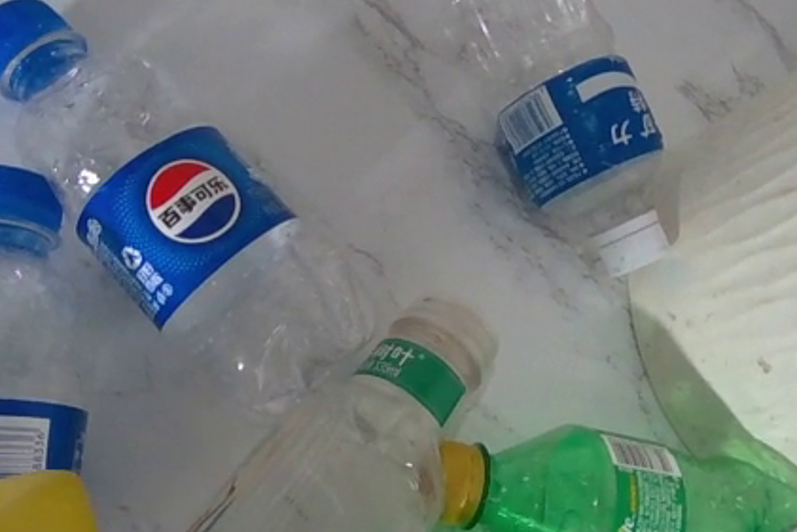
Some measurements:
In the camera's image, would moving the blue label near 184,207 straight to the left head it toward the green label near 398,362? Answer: no
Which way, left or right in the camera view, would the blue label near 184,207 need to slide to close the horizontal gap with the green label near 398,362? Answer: right
